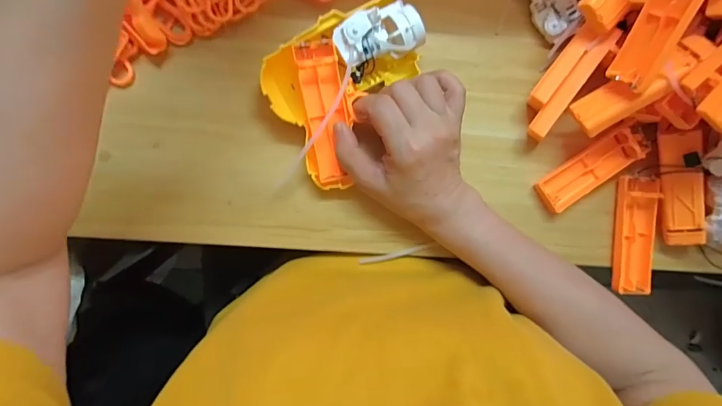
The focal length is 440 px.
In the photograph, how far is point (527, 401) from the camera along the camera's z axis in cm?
23.1

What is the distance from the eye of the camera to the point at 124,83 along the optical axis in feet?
1.17

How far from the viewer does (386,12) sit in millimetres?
338

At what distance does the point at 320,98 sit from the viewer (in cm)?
35.2

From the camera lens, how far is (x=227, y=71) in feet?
1.22

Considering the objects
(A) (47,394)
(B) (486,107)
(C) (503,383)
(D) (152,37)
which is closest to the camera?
(A) (47,394)

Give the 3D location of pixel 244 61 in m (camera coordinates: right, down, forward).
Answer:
(-0.099, -0.122, 0.373)

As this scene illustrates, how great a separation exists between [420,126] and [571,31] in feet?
0.58

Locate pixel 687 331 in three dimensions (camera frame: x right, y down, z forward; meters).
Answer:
(0.940, 0.366, 1.223)

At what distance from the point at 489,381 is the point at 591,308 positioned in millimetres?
146

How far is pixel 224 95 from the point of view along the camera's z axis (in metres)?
0.37

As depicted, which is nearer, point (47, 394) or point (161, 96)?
point (47, 394)

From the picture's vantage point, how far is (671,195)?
37.9 cm

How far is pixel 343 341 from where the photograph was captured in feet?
0.86

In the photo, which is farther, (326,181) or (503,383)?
(326,181)

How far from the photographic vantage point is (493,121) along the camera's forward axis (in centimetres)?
39.4

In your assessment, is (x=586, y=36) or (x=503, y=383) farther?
(x=586, y=36)

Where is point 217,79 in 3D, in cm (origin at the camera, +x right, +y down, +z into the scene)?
(-12.1, -10.6, 37.2)

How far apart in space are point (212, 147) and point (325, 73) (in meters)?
0.12

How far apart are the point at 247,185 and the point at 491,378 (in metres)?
0.24

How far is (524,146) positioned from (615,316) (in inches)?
6.33

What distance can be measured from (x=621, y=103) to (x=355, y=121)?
0.21 m

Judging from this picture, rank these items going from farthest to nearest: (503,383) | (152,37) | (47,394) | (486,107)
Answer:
(486,107)
(152,37)
(503,383)
(47,394)
